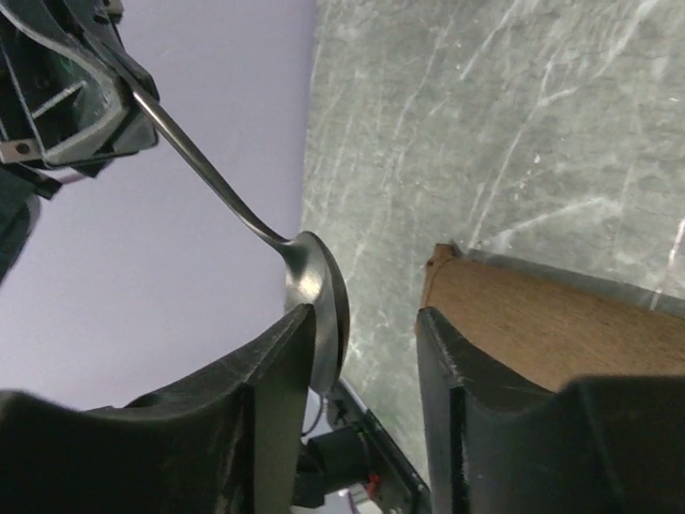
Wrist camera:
[INFO] the spot at 446,446 z distance from camera: 0.07 m.
[INFO] Distance (the spot at 617,93, the spot at 332,490): 0.46 m.
[INFO] the spot at 435,163 depth: 0.39 m.
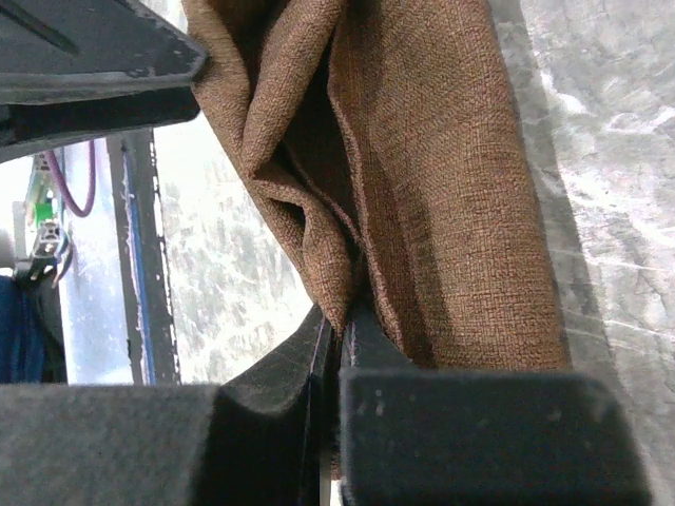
[INFO] the spot at 618,356 z distance from camera: 0.11 m.
[INFO] Distance (the spot at 496,294, the spot at 618,356): 0.03 m.
[INFO] the spot at 496,294 depth: 0.11 m.
